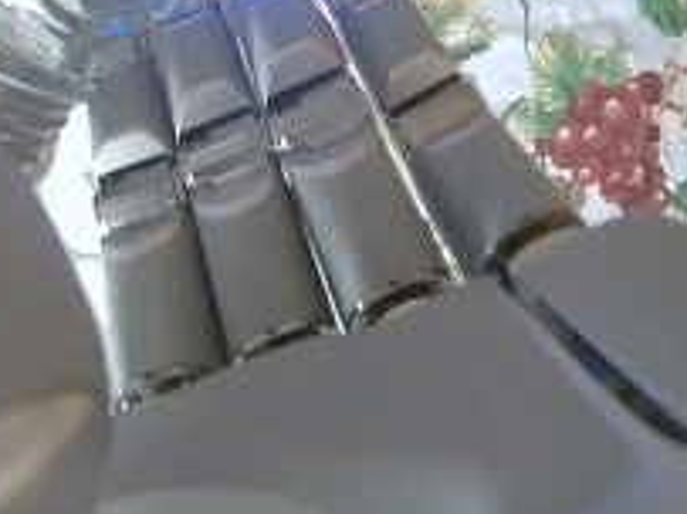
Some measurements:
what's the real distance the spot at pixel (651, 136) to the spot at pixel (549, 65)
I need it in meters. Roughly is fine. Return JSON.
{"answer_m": 0.08}

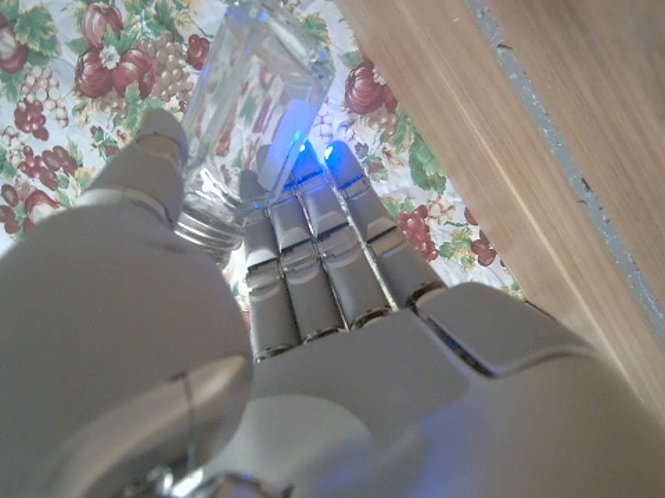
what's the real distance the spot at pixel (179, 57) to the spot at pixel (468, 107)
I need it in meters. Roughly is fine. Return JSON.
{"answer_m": 0.42}

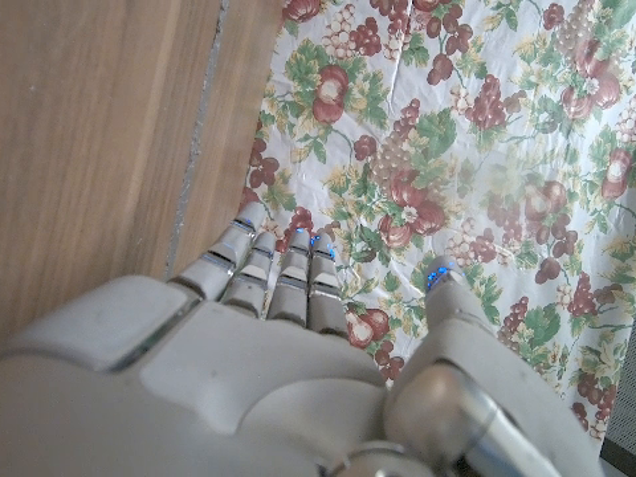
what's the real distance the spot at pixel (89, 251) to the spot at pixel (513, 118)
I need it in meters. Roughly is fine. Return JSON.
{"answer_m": 0.66}

